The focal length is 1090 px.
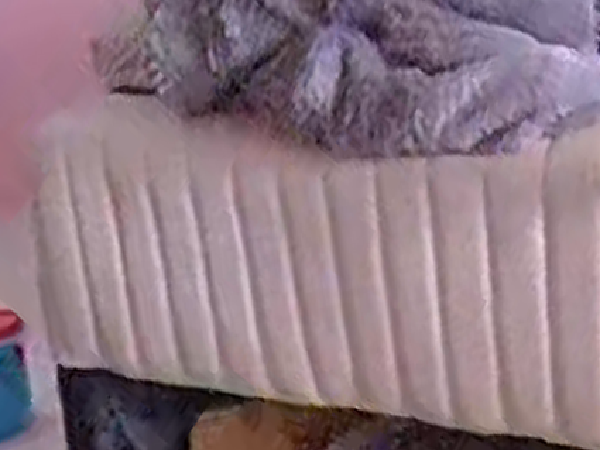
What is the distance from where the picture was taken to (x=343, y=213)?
1.028 m

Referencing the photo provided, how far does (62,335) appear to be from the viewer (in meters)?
1.301

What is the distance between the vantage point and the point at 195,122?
3.655 ft

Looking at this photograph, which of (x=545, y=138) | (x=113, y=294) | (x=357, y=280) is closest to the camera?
(x=545, y=138)

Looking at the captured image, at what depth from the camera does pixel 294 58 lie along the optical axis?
1.000m

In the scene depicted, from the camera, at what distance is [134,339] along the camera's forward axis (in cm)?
120.6

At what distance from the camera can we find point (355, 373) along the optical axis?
108.6cm

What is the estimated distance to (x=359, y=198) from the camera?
1007 millimetres

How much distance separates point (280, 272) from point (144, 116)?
21.2 cm

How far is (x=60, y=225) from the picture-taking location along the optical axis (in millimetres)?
1223

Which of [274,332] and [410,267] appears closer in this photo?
[410,267]

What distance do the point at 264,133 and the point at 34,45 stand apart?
0.750m

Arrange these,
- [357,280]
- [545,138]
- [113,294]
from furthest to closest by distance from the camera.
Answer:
[113,294], [357,280], [545,138]

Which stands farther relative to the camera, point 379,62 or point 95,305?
point 95,305

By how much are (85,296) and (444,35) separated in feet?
1.658

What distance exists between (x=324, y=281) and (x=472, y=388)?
0.588ft

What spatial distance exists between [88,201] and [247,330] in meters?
0.220

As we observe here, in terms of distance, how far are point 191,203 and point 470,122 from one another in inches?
13.35

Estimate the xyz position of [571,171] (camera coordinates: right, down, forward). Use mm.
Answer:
(228, -46, 905)

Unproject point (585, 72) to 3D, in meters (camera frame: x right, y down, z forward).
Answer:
(0.250, -0.135, 0.947)

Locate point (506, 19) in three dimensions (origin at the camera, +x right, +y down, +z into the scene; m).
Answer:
(0.181, -0.182, 0.959)

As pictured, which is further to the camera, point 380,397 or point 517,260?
point 380,397

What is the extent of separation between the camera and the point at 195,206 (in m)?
1.137
